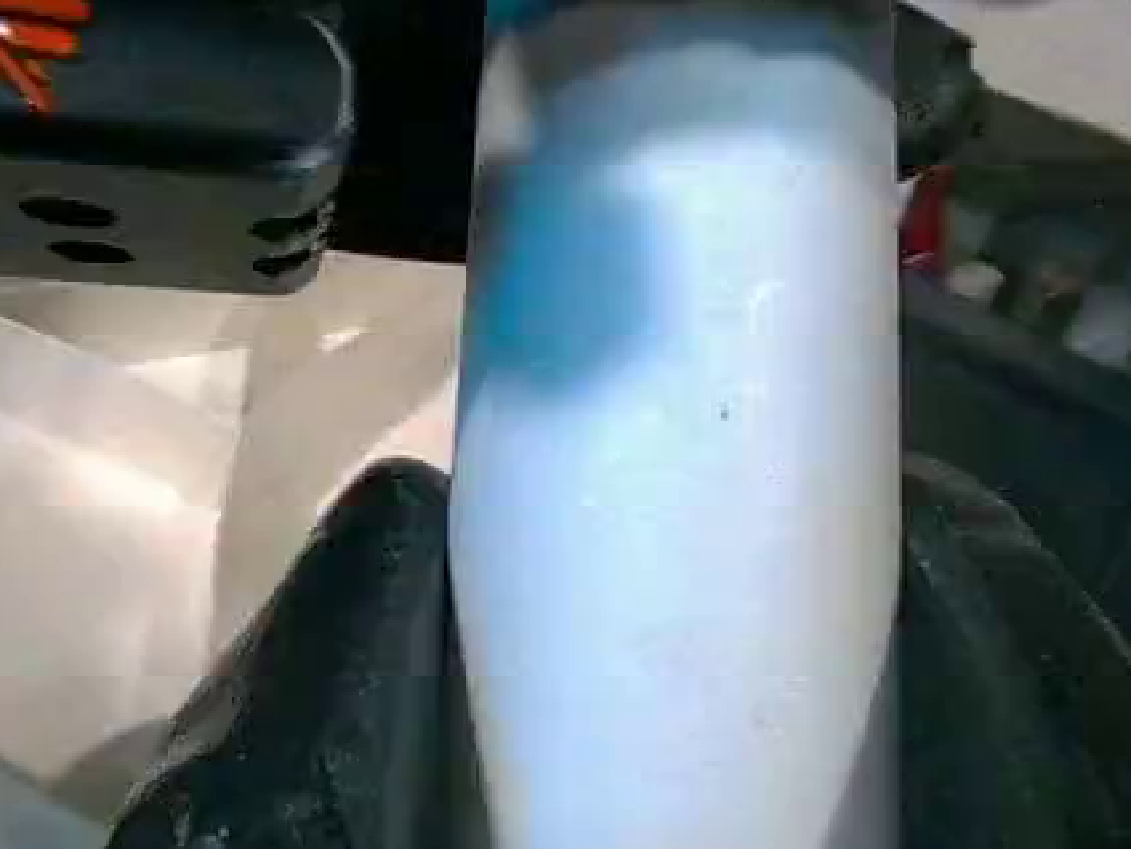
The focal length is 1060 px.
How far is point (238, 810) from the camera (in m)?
0.061
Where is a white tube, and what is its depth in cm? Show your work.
Pixel: (674, 461)
Edges: (453, 530), (898, 530)
Apparent size = 898 - 453 = 445 px
True size ~ 3.8 cm
Depth = focal length * true size / apparent size = 1060 * 3.8 / 445 = 9.1 cm
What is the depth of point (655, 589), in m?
0.082
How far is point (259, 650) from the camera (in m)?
0.074
